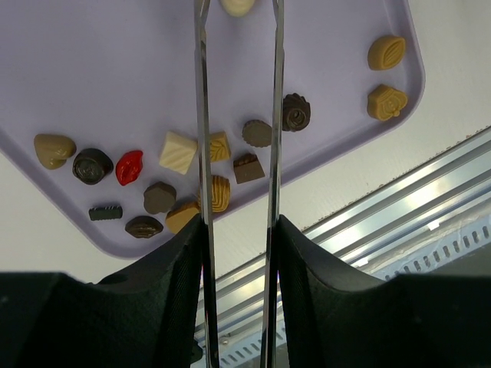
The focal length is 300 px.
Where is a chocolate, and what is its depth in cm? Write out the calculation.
Position in the image: (295, 106)
Edge pixels: (296, 93), (296, 130)
Size in the image = 130 - 93 = 37 px
True size ≈ 2.8 cm
Distance = focal length × true size / size in the image = 300 × 2.8 / 37 = 22.7 cm
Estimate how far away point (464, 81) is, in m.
0.241
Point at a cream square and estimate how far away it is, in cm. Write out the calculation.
Position in the image: (179, 149)
Edge pixels: (170, 169), (183, 137)
Size in the image = √((183 - 170)² + (169 - 137)²) = 35 px
True size ≈ 2.6 cm
Distance = focal length × true size / size in the image = 300 × 2.6 / 35 = 22.3 cm
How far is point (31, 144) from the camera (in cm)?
23.4
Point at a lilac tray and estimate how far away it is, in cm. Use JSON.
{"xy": [97, 73], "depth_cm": 21.6}
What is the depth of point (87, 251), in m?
0.285
